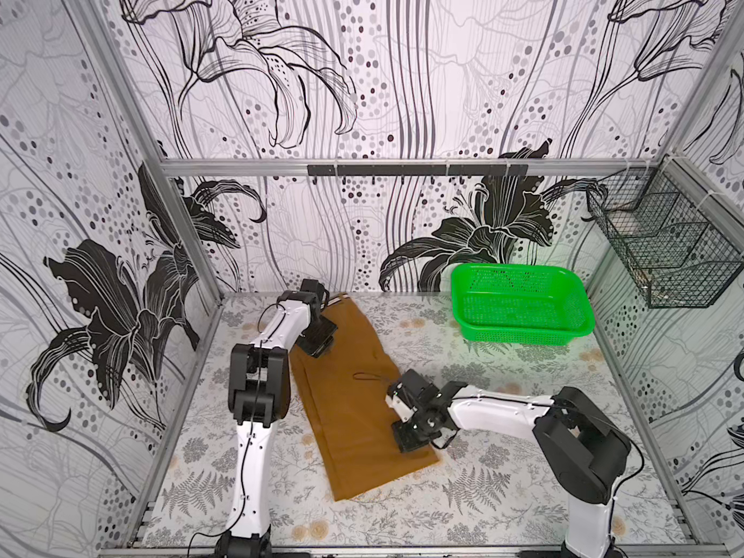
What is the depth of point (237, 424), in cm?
66.8
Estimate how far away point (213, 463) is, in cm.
90.5
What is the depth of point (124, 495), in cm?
86.3
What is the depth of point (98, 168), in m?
0.758
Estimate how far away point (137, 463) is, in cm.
90.0
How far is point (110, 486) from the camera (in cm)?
81.7
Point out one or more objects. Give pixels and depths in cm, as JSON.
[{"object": "green plastic basket", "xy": [495, 304], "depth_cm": 121.1}]
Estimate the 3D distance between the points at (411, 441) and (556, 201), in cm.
73.2
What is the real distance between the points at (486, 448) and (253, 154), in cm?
88.5
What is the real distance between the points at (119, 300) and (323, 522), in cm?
63.0
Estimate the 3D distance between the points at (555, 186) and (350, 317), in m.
0.647
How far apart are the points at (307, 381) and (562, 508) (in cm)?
64.7
